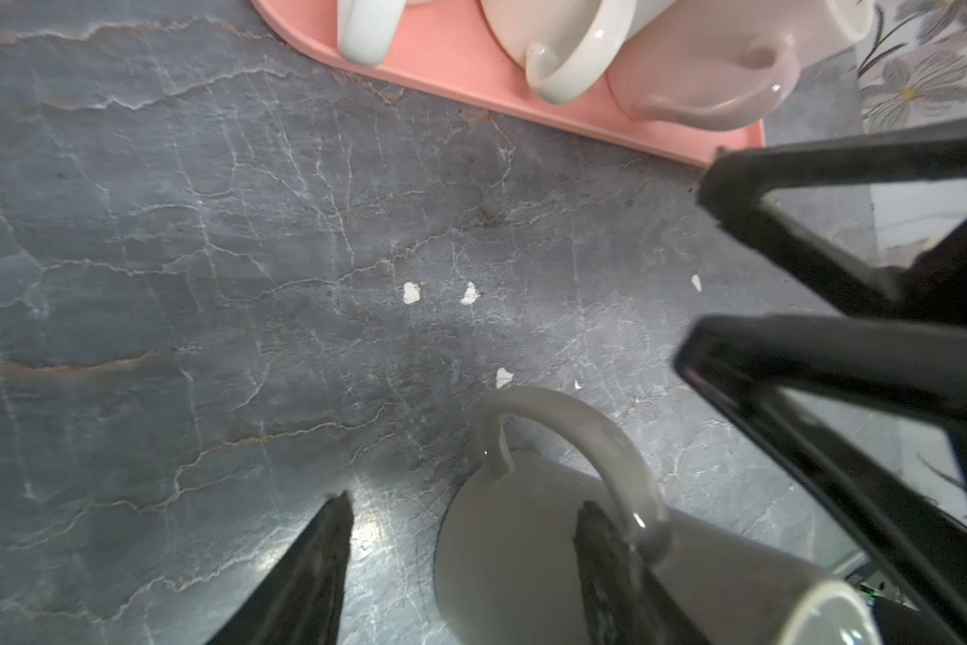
Q1. If the box drawn around the handle at pixel (558, 82) is expanded until it covers the pink mug at pixel (706, 70) too, which vertical edge of the box stays where it was, the left or right one?
A1. Left

Q2. In the camera view, does sliding the handle at pixel (558, 82) away from the pink mug at pixel (706, 70) mean moving it left or right?
A2. Left

